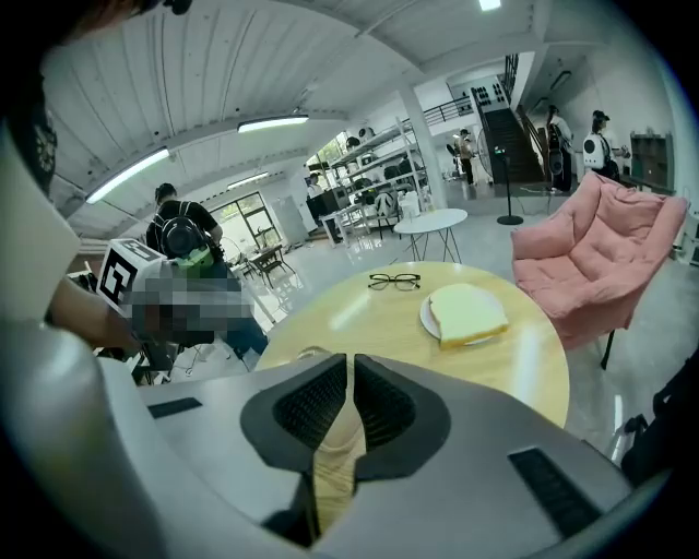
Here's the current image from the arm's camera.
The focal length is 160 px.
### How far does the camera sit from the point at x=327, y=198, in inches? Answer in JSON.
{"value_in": 126.8}

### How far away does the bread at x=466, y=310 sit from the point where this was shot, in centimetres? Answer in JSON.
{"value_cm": 23.9}

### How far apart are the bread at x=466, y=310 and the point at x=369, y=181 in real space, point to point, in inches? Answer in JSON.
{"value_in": 150.9}

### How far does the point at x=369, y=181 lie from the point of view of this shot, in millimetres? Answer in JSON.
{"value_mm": 3410}

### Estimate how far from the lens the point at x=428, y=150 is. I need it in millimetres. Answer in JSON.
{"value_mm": 2384}

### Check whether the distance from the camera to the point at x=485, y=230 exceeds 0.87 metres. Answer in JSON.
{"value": true}

